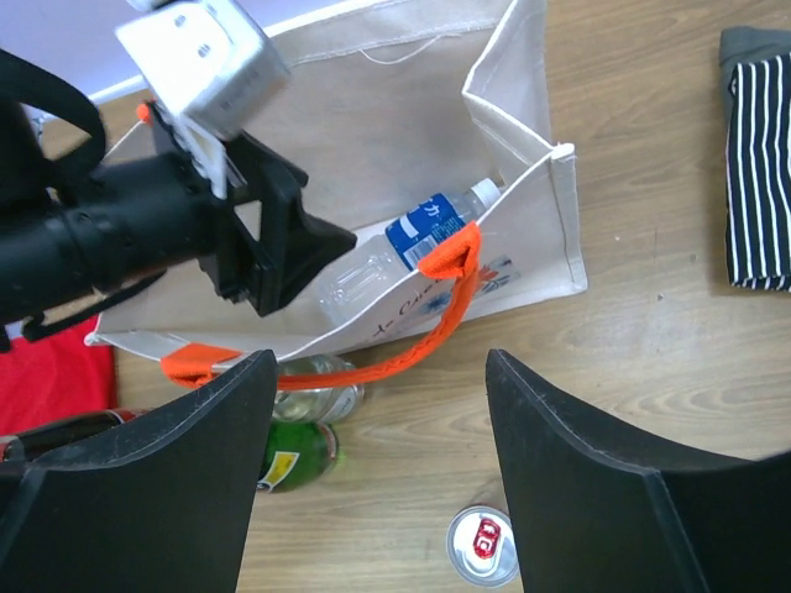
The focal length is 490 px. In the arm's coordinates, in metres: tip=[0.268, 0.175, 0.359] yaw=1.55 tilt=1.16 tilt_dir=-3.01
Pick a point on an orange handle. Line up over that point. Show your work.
Orange handle: at (454, 258)
Going straight down, the gripper lands at: (512, 407)
Gap right in the image ~ 0.003 m
Gap up in the image ~ 0.068 m
Image right, in the arm's axes = (cos(yaw), sin(yaw)) = (cos(1.55), sin(1.55)) = (0.021, 1.000)
Image up, in the arm's axes = (-sin(yaw), cos(yaw)) = (-1.000, 0.021)
Move = gap right * image right + gap up * image up = 0.003 * (0.021, 1.000) + 0.068 * (-1.000, 0.021) = (-0.068, 0.004) m
Target = tip + move = (0.268, 0.175) + (-0.068, 0.004) = (0.200, 0.179) m
Length of the move = sqrt((-0.068)**2 + 0.004**2) = 0.068 m
Lined up before moving (within 0.02 m)? 0.068 >= 0.02, so no
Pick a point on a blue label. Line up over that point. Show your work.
Blue label: at (427, 225)
Going straight down, the gripper lands at: (512, 407)
Gap right in the image ~ -0.061 m
Gap up in the image ~ 0.168 m
Image right, in the arm's axes = (cos(yaw), sin(yaw)) = (cos(1.55), sin(1.55)) = (0.021, 1.000)
Image up, in the arm's axes = (-sin(yaw), cos(yaw)) = (-1.000, 0.021)
Move = gap right * image right + gap up * image up = -0.061 * (0.021, 1.000) + 0.168 * (-1.000, 0.021) = (-0.169, -0.057) m
Target = tip + move = (0.268, 0.175) + (-0.169, -0.057) = (0.099, 0.118) m
Length of the move = sqrt((-0.169)**2 + (-0.057)**2) = 0.178 m
Lined up before moving (within 0.02 m)? 0.178 >= 0.02, so no
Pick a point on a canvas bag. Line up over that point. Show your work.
Canvas bag: at (413, 99)
Going straight down, the gripper lands at: (512, 407)
Gap right in the image ~ -0.038 m
Gap up in the image ~ 0.220 m
Image right, in the arm's axes = (cos(yaw), sin(yaw)) = (cos(1.55), sin(1.55)) = (0.021, 1.000)
Image up, in the arm's axes = (-sin(yaw), cos(yaw)) = (-1.000, 0.021)
Move = gap right * image right + gap up * image up = -0.038 * (0.021, 1.000) + 0.220 * (-1.000, 0.021) = (-0.221, -0.033) m
Target = tip + move = (0.268, 0.175) + (-0.221, -0.033) = (0.047, 0.142) m
Length of the move = sqrt((-0.221)**2 + (-0.033)**2) = 0.223 m
Lined up before moving (within 0.02 m)? 0.223 >= 0.02, so no
